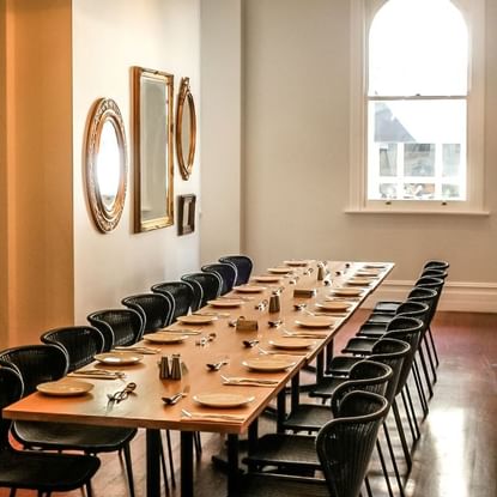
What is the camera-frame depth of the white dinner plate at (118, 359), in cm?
548.2
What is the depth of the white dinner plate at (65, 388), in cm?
474.6
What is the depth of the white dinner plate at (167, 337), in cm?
606.2
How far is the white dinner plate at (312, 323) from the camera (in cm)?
654.3
